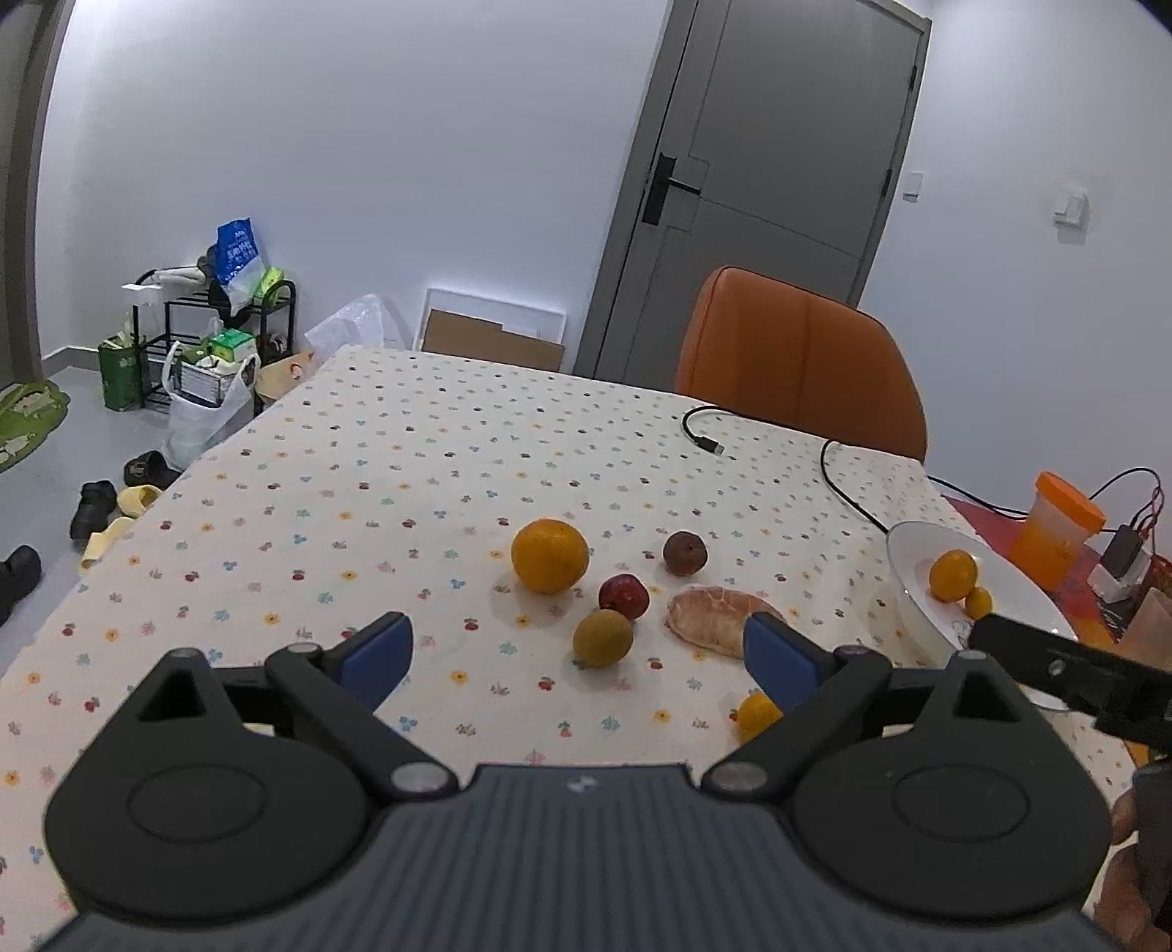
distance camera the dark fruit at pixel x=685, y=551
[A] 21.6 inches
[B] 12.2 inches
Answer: [B]
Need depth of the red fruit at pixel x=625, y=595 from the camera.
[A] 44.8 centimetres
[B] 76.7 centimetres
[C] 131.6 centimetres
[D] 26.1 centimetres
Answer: [D]
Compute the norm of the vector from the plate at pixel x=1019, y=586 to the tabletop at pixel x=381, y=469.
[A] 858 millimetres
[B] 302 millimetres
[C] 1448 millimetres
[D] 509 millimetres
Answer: [D]
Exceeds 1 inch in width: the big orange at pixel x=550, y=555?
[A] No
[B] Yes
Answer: [B]
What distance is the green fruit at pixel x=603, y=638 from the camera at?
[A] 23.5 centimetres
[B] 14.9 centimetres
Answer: [A]
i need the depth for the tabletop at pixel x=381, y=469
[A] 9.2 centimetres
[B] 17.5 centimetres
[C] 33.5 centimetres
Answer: [C]
